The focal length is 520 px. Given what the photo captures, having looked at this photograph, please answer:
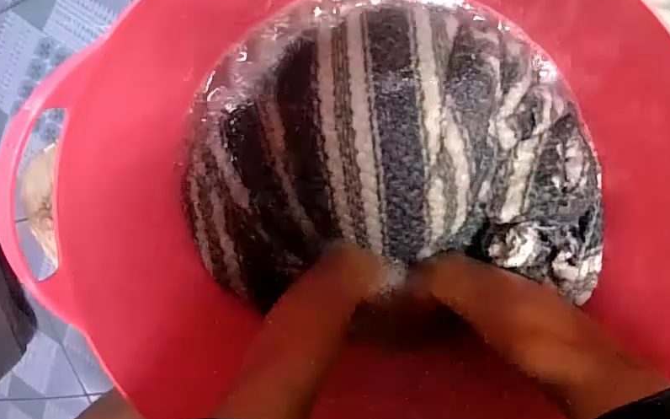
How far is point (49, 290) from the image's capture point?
0.290m

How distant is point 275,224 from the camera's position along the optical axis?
460 mm

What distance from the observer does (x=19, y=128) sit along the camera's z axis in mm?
242

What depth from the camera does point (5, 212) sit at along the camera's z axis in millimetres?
250

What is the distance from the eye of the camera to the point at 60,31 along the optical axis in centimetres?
60.9

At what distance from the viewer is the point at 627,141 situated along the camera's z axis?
420 millimetres

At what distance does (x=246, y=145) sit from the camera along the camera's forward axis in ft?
1.454

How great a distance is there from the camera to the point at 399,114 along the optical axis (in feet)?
1.321
